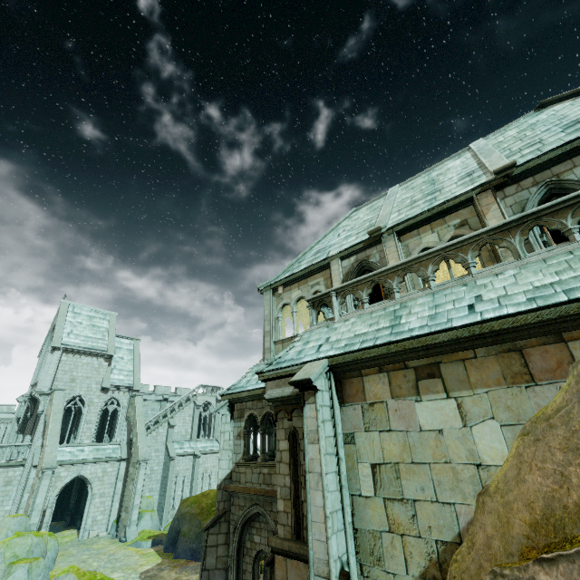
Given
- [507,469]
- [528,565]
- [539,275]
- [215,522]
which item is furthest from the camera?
[215,522]

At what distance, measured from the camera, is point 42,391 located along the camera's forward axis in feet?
85.0

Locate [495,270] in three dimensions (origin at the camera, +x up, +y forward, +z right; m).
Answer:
(0.46, 6.79, 4.80)

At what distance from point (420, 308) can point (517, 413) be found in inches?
112

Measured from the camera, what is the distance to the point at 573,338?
496 cm

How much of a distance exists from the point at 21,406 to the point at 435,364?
43.3 metres

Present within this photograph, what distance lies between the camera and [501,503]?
3547mm

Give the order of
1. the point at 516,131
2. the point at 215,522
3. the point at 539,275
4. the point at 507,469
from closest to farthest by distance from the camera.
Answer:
the point at 507,469
the point at 539,275
the point at 215,522
the point at 516,131

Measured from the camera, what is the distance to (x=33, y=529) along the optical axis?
1980 centimetres

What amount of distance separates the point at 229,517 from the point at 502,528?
11147mm

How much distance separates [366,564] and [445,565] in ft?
5.26

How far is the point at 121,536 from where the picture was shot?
23.7 metres

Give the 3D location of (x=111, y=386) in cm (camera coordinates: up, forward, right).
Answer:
(-1003, 3014, -1851)

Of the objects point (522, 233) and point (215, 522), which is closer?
point (522, 233)

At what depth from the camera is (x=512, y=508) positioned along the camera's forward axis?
11.1 feet

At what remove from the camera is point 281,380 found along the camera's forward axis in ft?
28.8

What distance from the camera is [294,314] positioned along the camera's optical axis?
556 inches

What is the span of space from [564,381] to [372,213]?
12.5 meters

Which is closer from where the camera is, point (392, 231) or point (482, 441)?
point (482, 441)

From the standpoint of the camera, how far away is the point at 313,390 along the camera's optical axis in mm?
7207

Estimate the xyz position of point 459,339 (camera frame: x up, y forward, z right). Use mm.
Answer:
(-999, 5867, 3419)

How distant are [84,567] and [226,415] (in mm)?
17094

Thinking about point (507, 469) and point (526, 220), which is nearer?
point (507, 469)
